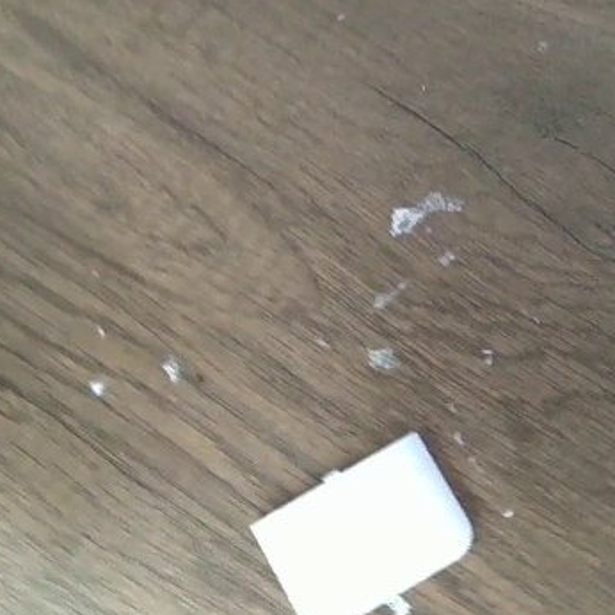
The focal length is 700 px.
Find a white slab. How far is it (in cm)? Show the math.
Pixel: (383, 523)
Endpoints: (281, 583), (448, 485)
Size in pixels = sqrt((448 - 281)^2 + (583 - 485)^2) = 194 px
Real size ≈ 5.3 cm
Distance = focal length * real size / size in pixels = 700 * 5.3 / 194 = 19.1 cm
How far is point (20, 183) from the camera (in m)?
0.222
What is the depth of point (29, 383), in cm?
21.3
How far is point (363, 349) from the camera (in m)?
0.208
